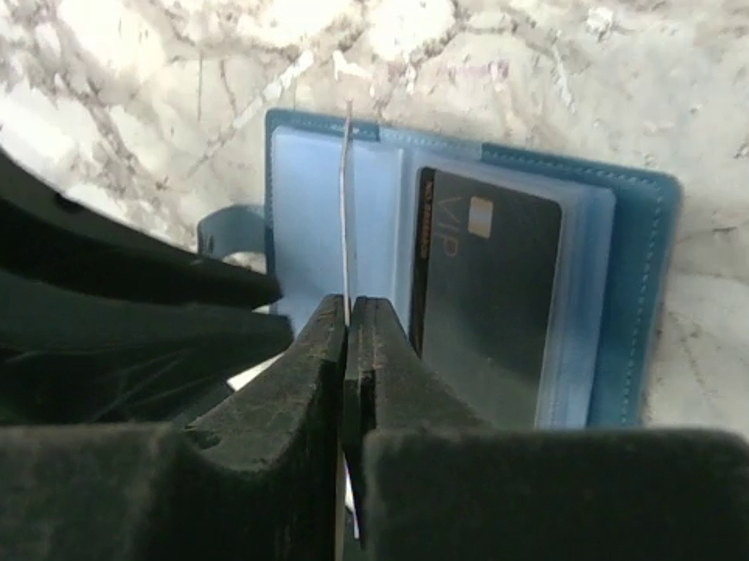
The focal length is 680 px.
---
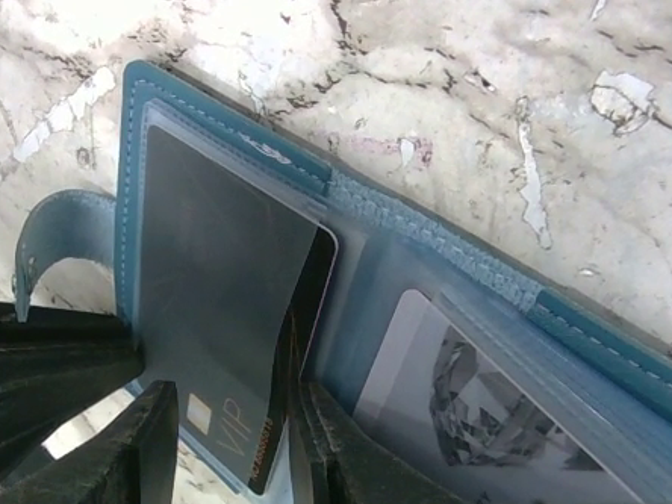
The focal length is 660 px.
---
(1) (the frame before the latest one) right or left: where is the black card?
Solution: right
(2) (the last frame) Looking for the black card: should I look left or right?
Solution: left
